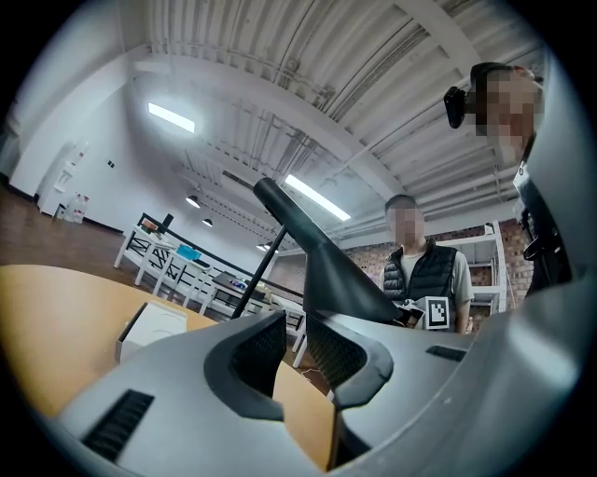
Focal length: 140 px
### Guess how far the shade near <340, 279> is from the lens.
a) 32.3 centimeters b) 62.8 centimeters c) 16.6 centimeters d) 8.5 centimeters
c) 16.6 centimeters

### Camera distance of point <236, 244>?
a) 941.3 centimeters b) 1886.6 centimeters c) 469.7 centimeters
c) 469.7 centimeters

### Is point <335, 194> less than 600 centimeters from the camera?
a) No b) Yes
b) Yes

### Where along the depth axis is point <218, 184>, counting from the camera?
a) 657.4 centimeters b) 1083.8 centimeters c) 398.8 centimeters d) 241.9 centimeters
c) 398.8 centimeters

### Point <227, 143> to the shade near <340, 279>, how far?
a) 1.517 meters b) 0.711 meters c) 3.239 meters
c) 3.239 meters

